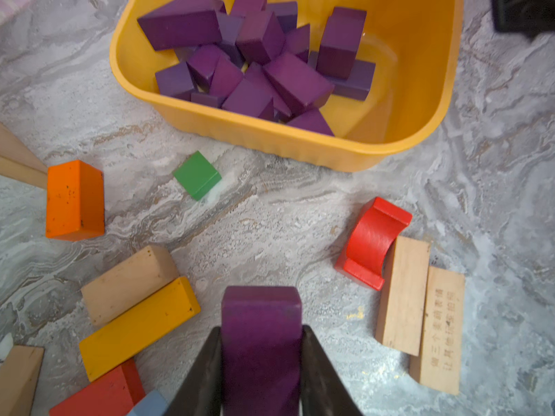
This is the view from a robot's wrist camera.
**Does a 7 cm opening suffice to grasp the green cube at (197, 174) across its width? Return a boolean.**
true

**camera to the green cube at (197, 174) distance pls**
20 cm

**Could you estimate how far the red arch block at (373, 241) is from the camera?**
18 cm

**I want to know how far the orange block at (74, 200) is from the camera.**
19 cm

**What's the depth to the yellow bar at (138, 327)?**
18 cm

